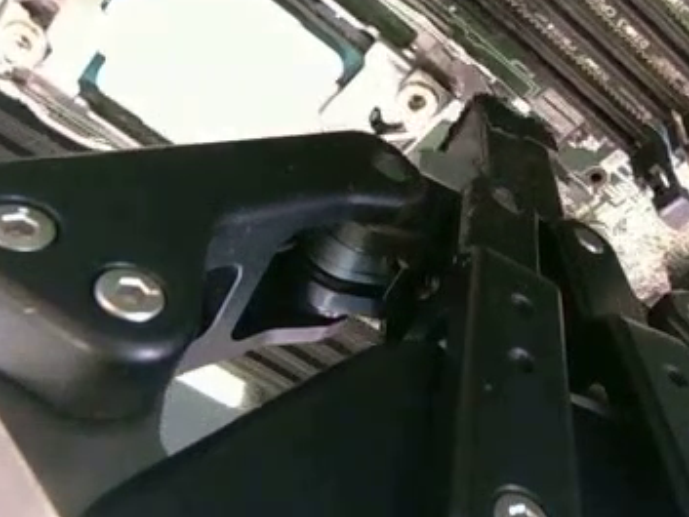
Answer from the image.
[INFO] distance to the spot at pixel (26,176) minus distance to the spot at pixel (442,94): -79 millimeters
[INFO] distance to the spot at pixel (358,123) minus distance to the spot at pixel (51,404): 93 millimeters
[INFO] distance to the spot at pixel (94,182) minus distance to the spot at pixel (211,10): -69 millimeters
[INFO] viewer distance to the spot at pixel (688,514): 70 millimeters
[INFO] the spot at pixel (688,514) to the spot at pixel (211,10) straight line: 123 millimeters
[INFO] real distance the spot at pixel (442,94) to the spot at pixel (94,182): 92 millimeters
